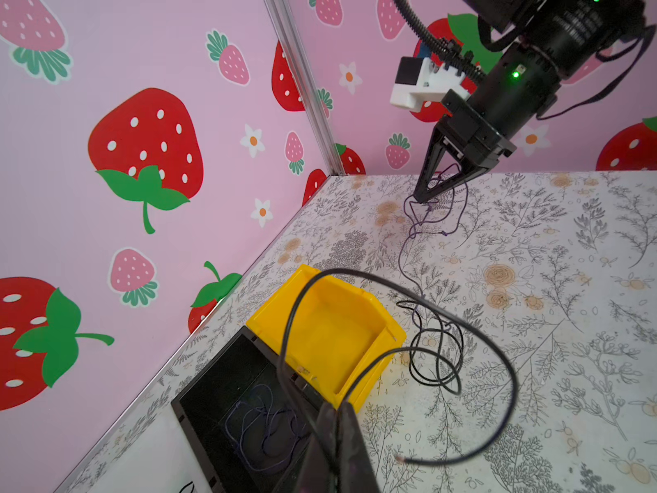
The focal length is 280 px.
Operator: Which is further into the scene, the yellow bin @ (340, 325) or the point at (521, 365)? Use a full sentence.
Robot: Between the yellow bin @ (340, 325) and the point at (521, 365), the object deeper in the scene is the yellow bin @ (340, 325).
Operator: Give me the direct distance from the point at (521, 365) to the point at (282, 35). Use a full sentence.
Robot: Measured point to point, the point at (521, 365) and the point at (282, 35) are 723 mm apart.
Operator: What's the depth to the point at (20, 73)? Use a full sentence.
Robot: The estimated depth of the point at (20, 73) from the camera is 368 mm.
